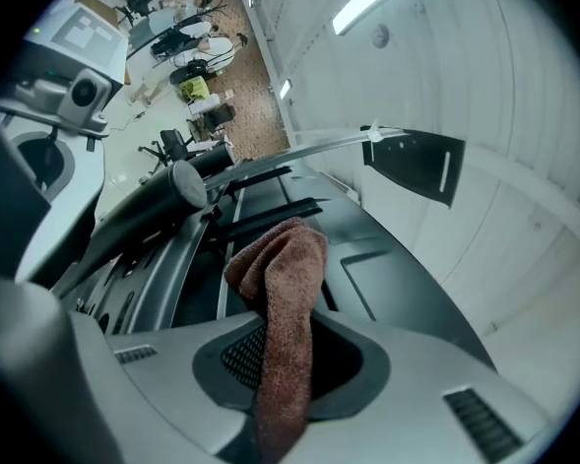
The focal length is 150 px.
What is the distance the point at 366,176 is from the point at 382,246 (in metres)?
2.274

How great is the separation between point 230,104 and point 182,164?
516.7 centimetres

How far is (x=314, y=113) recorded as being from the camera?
8.832 ft

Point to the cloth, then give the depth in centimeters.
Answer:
(283,316), 7.6 centimeters

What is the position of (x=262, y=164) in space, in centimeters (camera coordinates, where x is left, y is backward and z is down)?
(3.7, -18.3, -8.9)

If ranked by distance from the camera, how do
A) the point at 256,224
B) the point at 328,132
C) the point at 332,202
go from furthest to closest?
1. the point at 328,132
2. the point at 332,202
3. the point at 256,224

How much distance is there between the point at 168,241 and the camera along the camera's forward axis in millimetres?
109

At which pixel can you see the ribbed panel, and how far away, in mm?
(376,265), 148 mm

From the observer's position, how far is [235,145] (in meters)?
4.082

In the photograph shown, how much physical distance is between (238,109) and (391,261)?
5.211 metres

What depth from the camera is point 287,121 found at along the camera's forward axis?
13.061 feet

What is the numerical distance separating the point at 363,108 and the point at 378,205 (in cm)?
135.1

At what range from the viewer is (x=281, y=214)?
0.614ft

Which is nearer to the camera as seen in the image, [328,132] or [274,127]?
[328,132]

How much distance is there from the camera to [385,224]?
1.972 meters

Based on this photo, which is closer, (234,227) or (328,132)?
(234,227)

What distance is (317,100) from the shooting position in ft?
7.587

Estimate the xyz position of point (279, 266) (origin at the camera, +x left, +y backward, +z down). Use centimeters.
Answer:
(0.7, -9.8, 2.3)

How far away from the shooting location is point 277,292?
0.086 m
